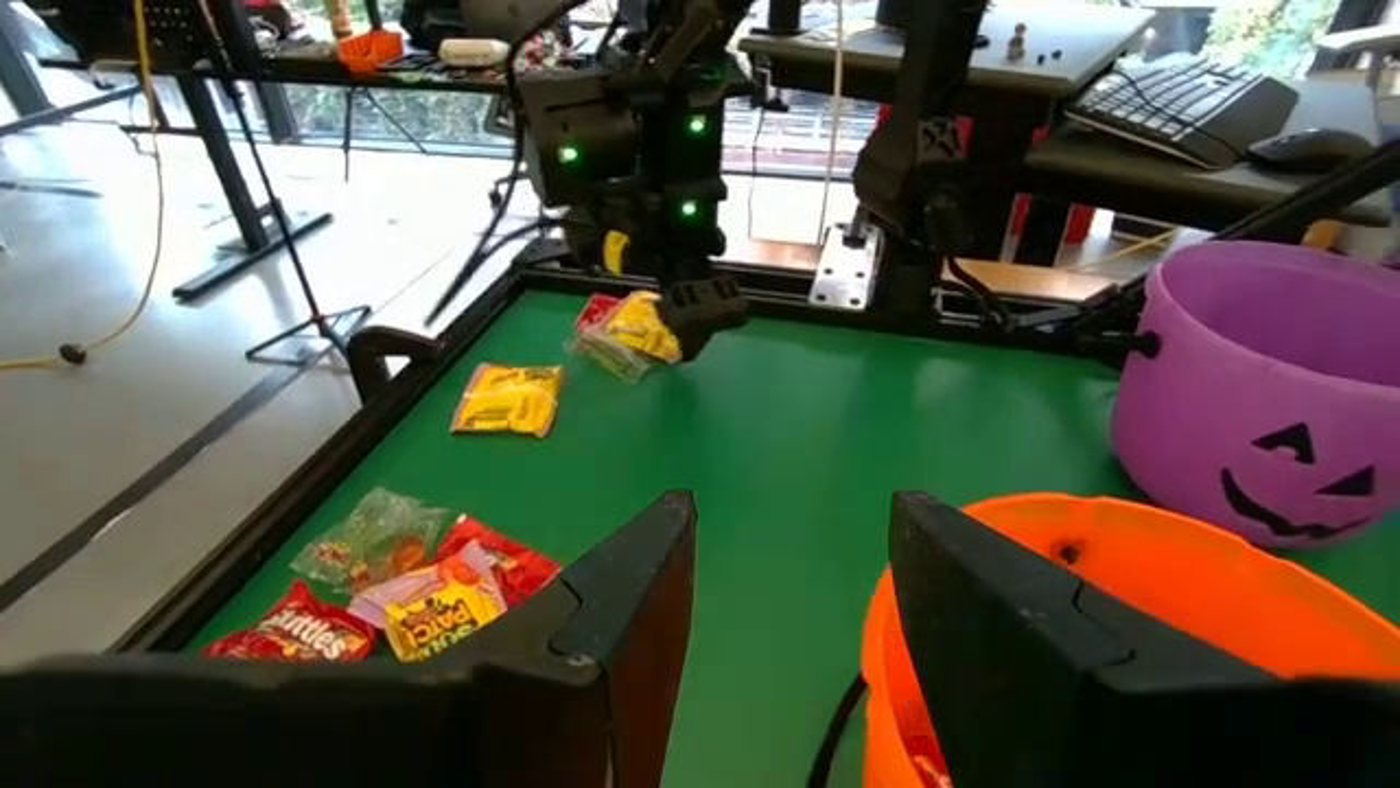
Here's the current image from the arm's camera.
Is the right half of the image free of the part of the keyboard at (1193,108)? no
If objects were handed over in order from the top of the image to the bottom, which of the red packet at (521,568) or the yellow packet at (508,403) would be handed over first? the yellow packet
